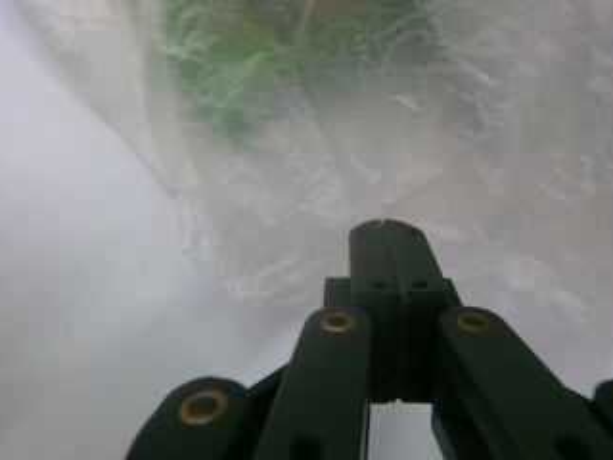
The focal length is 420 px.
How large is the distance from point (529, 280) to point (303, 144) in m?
0.11

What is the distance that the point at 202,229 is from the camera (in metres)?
0.15

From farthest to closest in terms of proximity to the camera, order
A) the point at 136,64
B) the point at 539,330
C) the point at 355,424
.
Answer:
the point at 136,64 → the point at 539,330 → the point at 355,424

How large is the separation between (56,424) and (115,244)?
0.06 m

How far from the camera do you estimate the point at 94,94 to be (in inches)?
6.93

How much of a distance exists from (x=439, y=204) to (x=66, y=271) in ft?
0.46

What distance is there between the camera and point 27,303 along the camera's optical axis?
142 millimetres

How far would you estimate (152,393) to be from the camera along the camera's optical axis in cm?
13.4

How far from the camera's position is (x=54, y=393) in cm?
13.2

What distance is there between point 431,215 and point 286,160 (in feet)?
0.21

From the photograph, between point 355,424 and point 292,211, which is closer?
point 355,424

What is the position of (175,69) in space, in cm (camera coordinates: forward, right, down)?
(17.6, -5.3, -6.6)

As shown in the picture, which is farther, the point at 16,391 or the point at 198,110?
the point at 198,110

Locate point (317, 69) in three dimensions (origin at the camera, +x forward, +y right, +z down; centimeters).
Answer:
(18.1, 0.5, -6.9)

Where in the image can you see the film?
(474,192)

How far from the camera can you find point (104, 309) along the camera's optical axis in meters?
0.14

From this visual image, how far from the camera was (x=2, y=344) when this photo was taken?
137mm

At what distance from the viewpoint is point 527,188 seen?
0.575 ft
